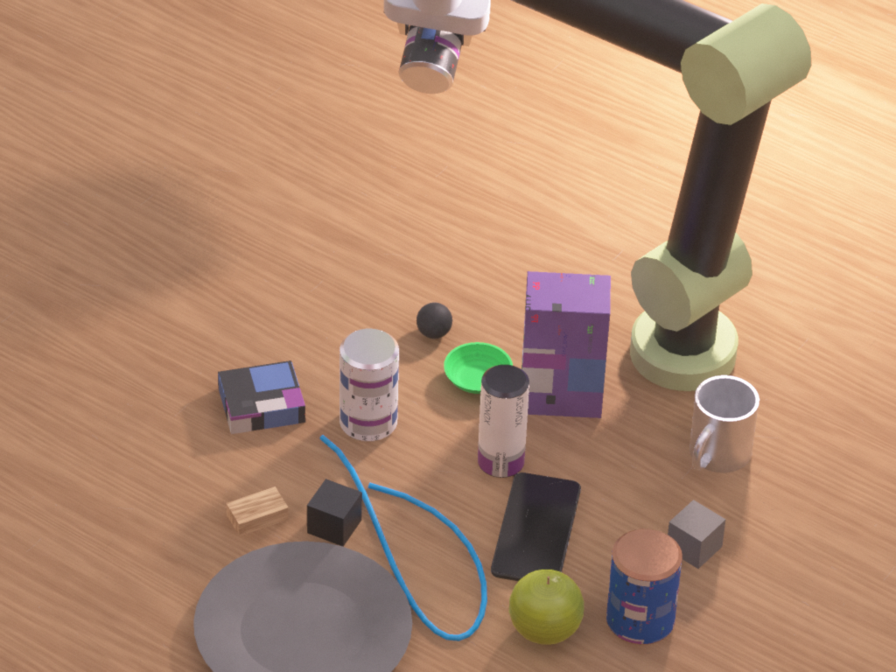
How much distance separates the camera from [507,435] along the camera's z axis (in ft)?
11.542

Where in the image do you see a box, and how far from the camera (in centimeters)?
[261,397], 361.2 centimeters

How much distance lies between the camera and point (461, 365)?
3690 millimetres

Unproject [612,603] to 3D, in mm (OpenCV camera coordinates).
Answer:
(175, 284, 3376)

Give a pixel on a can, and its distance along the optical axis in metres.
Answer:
(430,59), 3.738 metres

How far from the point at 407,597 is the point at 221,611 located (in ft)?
0.659

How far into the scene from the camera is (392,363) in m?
3.532

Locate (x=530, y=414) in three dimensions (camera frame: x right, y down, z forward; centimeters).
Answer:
(9.5, 9.0, 364.2)

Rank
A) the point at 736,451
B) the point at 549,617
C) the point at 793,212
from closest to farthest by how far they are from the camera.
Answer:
the point at 549,617, the point at 736,451, the point at 793,212

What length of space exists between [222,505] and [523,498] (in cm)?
33.5

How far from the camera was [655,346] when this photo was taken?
3.681 m

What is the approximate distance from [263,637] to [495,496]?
13.02 inches

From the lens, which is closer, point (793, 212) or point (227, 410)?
point (227, 410)

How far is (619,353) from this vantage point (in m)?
3.721

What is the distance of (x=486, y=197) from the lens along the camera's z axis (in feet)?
12.845

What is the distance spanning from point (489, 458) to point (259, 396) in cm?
27.7

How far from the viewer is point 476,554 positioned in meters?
3.477

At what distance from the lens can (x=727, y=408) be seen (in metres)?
3.609

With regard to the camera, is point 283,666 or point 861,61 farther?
point 861,61
